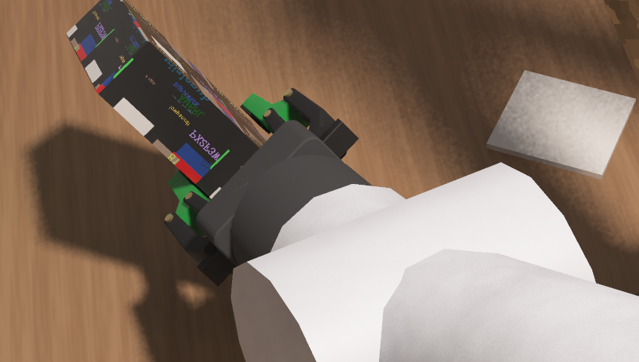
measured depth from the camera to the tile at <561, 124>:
106.9 cm
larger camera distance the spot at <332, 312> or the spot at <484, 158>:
The spot at <484, 158>
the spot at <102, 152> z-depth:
106.7 cm
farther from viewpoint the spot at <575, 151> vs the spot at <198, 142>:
The spot at <575, 151>
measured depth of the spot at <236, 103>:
109.6 cm
